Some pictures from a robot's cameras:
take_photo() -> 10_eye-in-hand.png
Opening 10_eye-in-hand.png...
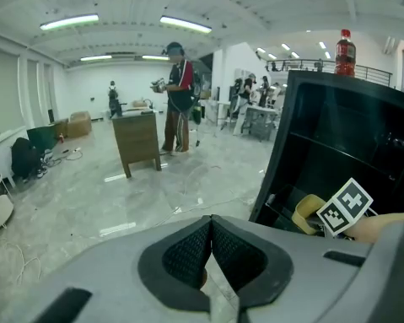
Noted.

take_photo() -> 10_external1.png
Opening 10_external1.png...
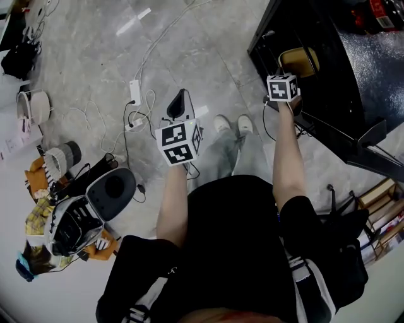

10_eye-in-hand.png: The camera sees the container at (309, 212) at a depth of 0.38 m.
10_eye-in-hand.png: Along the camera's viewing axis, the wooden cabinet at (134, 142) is 1.30 m out.
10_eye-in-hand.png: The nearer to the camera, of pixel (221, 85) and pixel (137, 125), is pixel (137, 125).
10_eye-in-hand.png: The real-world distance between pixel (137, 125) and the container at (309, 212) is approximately 1.49 m.
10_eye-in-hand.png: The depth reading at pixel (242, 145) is 2.51 m.
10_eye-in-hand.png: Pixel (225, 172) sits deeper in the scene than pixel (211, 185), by 0.23 m.
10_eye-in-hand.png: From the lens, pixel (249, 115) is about 3.07 m away.
